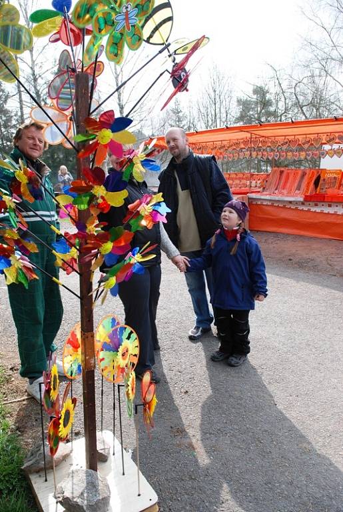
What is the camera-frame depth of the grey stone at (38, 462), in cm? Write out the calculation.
Edges: (24, 462), (71, 449)
Real size across the line of sight ≈ 24.1 cm
Size in pixels = √((71 - 24)² + (462 - 449)²) = 49 px
Focal length ≈ 380 px
Depth = focal length · real size / size in pixels = 380 · 24.1 / 49 = 186.9 cm
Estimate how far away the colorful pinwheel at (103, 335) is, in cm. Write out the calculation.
Edges: (119, 321), (95, 356)
Real size across the line of sight ≈ 20.5 cm
Size in pixels = √((119 - 95)² + (356 - 321)²) = 42 px
Depth = focal length · real size / size in pixels = 380 · 20.5 / 42 = 185.5 cm
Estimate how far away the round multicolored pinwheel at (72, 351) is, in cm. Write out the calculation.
Edges: (75, 325), (75, 378)
Real size across the line of sight ≈ 25.0 cm
Size in pixels = 378 - 325 = 53 px
Depth = focal length · real size / size in pixels = 380 · 25.0 / 53 = 179.2 cm
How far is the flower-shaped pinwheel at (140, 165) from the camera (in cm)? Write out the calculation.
Edges: (123, 145), (144, 180)
Real size across the line of sight ≈ 15.7 cm
Size in pixels = √((144 - 123)² + (180 - 145)²) = 41 px
Depth = focal length · real size / size in pixels = 380 · 15.7 / 41 = 145.5 cm
